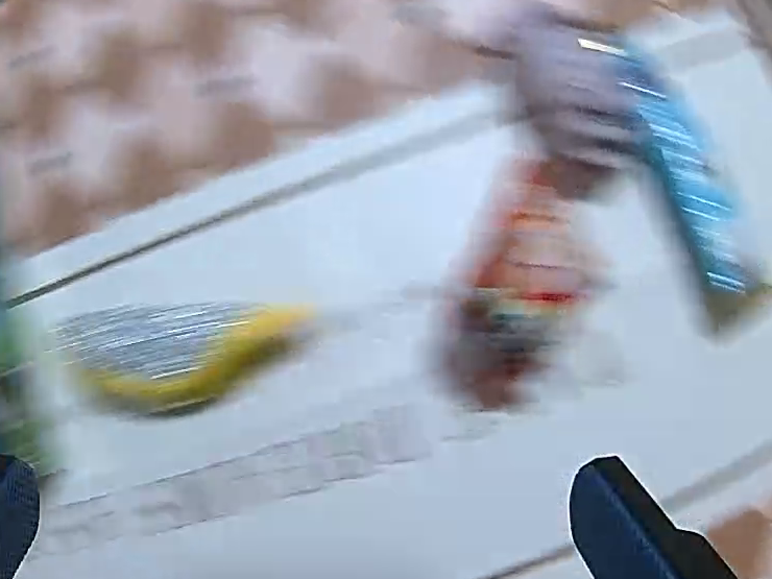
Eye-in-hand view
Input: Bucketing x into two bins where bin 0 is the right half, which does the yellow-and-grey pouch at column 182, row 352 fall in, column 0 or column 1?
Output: column 1
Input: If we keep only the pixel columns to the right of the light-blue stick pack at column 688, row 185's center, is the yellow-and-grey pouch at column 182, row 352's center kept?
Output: no
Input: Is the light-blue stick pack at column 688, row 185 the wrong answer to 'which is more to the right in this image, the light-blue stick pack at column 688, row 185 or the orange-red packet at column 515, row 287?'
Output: no
